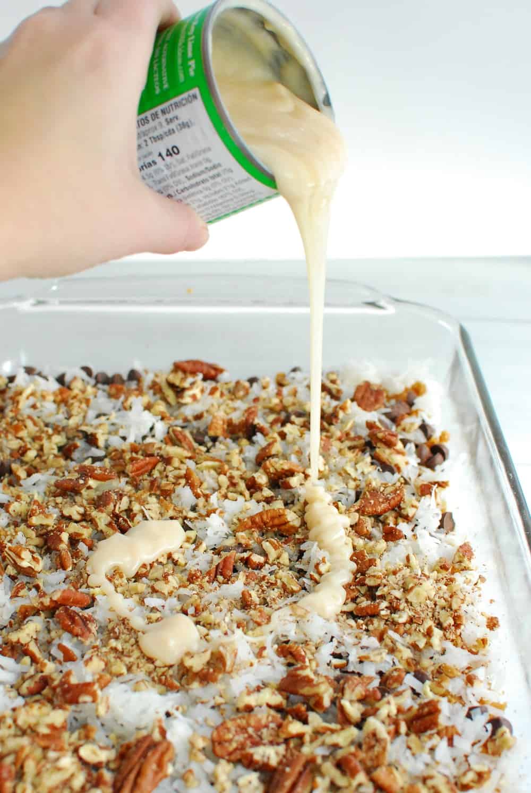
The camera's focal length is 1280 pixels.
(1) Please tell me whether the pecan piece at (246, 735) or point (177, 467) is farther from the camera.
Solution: point (177, 467)
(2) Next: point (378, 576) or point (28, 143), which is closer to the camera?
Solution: point (28, 143)
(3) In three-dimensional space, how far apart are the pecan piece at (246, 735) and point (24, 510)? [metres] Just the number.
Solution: 0.171
